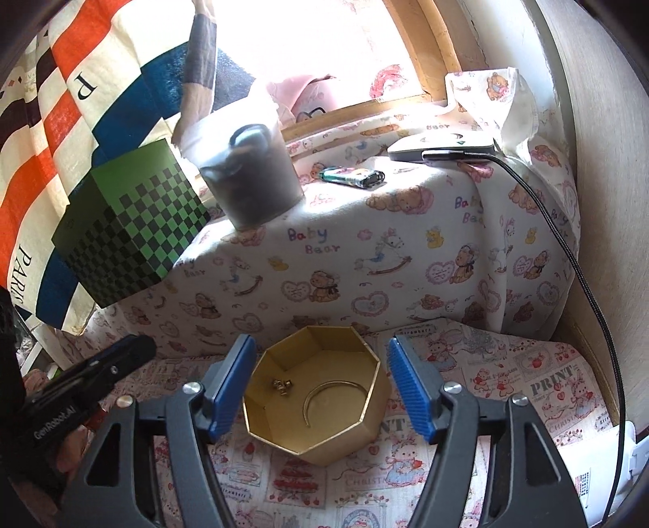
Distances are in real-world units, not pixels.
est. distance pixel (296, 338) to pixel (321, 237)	10.8 centimeters
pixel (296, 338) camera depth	24.0 centimeters
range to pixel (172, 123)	17.4 centimeters
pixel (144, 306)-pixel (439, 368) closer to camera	pixel (439, 368)
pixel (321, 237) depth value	18.7 centimeters
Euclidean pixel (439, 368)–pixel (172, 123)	33.8 centimeters
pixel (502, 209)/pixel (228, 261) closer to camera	pixel (502, 209)
